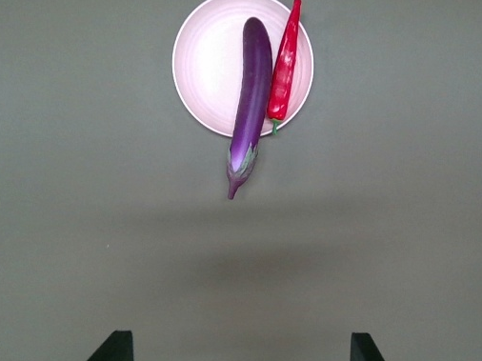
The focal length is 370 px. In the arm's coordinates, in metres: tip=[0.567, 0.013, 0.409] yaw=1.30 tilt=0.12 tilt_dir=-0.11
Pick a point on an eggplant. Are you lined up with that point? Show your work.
Eggplant: pixel (256, 41)
Spot straight below the gripper: (254, 186)
Error right in the image ≈ 0.009 m
Error up in the image ≈ 0.201 m
Image right, in the arm's axes = (cos(yaw), sin(yaw)) = (cos(1.30), sin(1.30)) = (0.267, 0.964)
Image up, in the arm's axes = (-sin(yaw), cos(yaw)) = (-0.964, 0.267)
Move = error right × image right + error up × image up = 0.009 × (0.267, 0.964) + 0.201 × (-0.964, 0.267) = (-0.191, 0.062) m
Target = tip + move = (0.567, 0.013) + (-0.191, 0.062) = (0.376, 0.075) m
Distance to move = √((-0.191)² + 0.062²) = 0.201 m
Lined up (within 0.02 m)? 0.201 ≥ 0.02, so no
